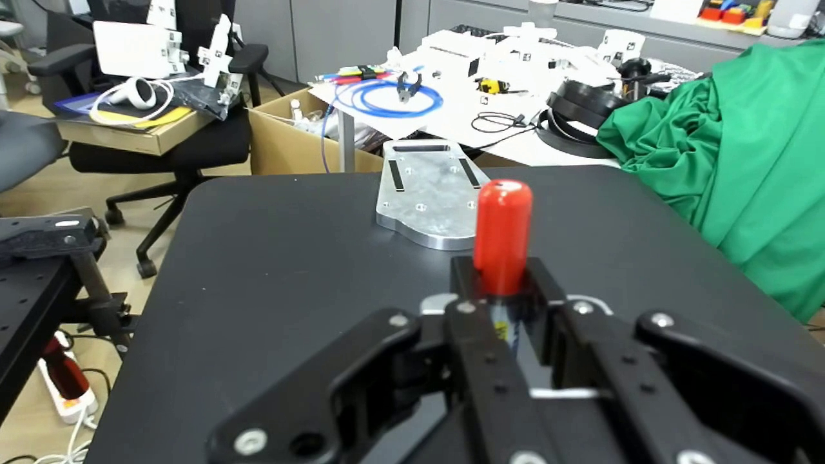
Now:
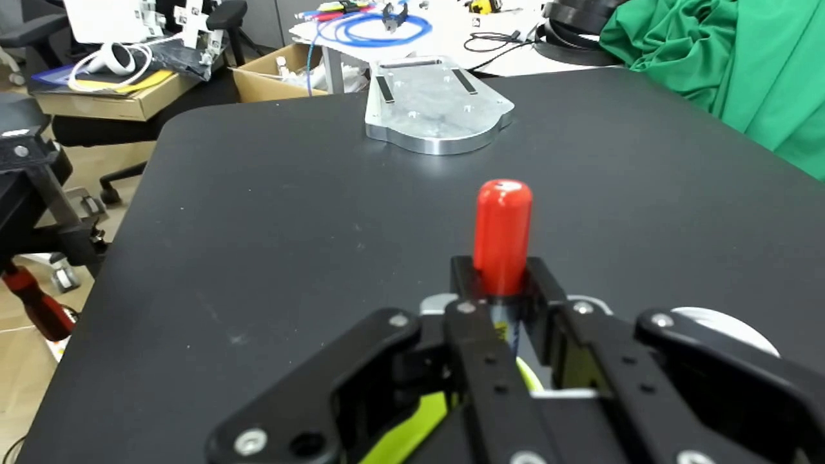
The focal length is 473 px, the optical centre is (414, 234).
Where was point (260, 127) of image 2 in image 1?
[279, 203]
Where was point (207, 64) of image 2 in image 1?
[225, 104]
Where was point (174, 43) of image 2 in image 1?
[195, 82]
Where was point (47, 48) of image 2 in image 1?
[73, 76]
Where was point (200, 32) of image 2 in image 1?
[221, 72]
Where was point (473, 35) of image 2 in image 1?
[480, 114]
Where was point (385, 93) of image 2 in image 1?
[396, 180]
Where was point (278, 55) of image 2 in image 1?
[292, 97]
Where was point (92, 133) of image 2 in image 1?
[106, 160]
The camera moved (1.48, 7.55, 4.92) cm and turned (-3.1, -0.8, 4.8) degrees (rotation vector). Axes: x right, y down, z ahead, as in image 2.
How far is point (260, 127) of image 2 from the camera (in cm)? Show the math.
Match in image 1: (279, 203)
Lens distortion: small
Without the rotation = (279, 203) rotated by (3.1, 0.8, -4.8) degrees = (282, 189)
Shift in y = 189 - 127 = 62 px
Pixels from centre = 189 - 234 = -45 px
Depth = (focal length * move down - pixels from centre * move ahead) / shift = (473 * 7.55 - (-45) * 4.92) / 62 = (3571.15 - (-221.4)) / 62 = 3792.55 / 62 = 61.2 cm
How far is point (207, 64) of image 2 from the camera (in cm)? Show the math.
Match in image 1: (225, 104)
Lens distortion: small
Without the rotation = (225, 104) rotated by (3.1, 0.8, -4.8) degrees = (218, 93)
Shift in y = 93 - 64 = 29 px
Pixels from centre = 93 - 234 = -141 px
Depth = (focal length * move down - pixels from centre * move ahead) / shift = (473 * 7.55 - (-141) * 4.92) / 29 = (3571.15 - (-693.72)) / 29 = 4264.87 / 29 = 147.1 cm
